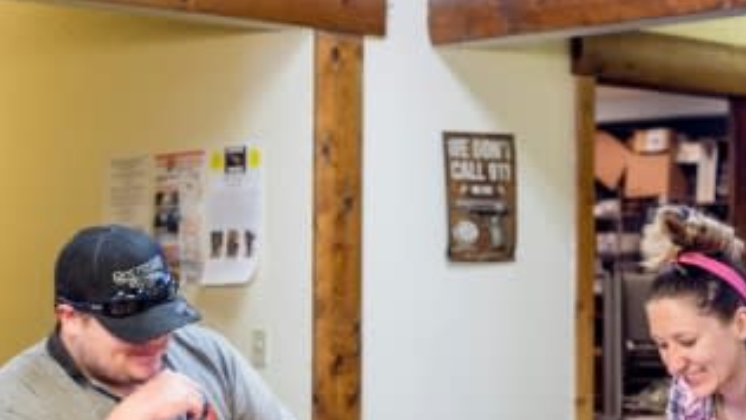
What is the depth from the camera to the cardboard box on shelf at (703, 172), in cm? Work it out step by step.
Edge pixels: (698, 140), (698, 204)
True size across the line of sight ≈ 34.1 cm
Size in the image = 204 − 140 = 64 px
Focal length ≈ 1590 px
Distance = focal length × true size ÷ size in the image = 1590 × 34.1 ÷ 64 = 847.2 cm
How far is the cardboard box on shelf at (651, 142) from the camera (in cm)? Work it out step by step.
Edge pixels: (630, 141), (673, 140)
True size across the line of sight ≈ 23.1 cm
Size in the image = √((673 − 630)² + (141 − 140)²) = 43 px
Distance = focal length × true size ÷ size in the image = 1590 × 23.1 ÷ 43 = 854.2 cm
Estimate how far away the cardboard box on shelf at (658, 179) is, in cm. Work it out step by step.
Edge pixels: (623, 179), (685, 179)
True size across the line of sight ≈ 32.9 cm
Size in the image = 685 − 623 = 62 px
Distance = focal length × true size ÷ size in the image = 1590 × 32.9 ÷ 62 = 843.7 cm
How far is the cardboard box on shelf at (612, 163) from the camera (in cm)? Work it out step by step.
Edge pixels: (611, 134), (610, 189)
True size across the line of sight ≈ 29.8 cm
Size in the image = √((611 − 610)² + (189 − 134)²) = 55 px
Distance = focal length × true size ÷ size in the image = 1590 × 29.8 ÷ 55 = 861.5 cm
